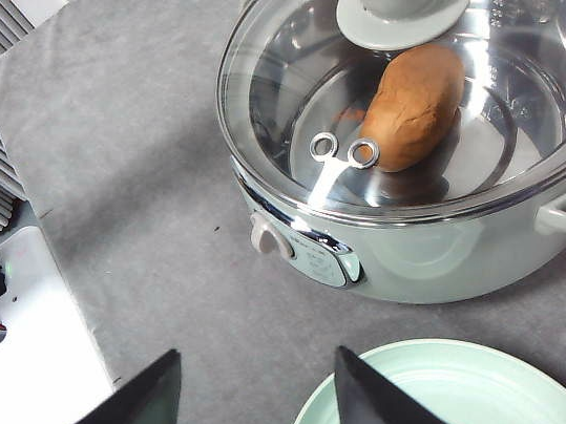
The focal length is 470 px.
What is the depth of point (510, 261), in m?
0.278
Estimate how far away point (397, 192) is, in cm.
36.0
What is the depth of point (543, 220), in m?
0.237
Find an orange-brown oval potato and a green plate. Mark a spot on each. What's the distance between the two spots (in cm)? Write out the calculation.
Orange-brown oval potato: at (411, 112), depth ≈ 30.5 cm
Green plate: at (495, 398), depth ≈ 30.3 cm
Offset across the image ≈ 19.0 cm
Depth offset = 30.5 - 30.3 = 0.2 cm
Distance = sqrt(offset across the image^2 + depth offset^2) = sqrt(19.0^2 + 0.2^2) = 19.0 cm
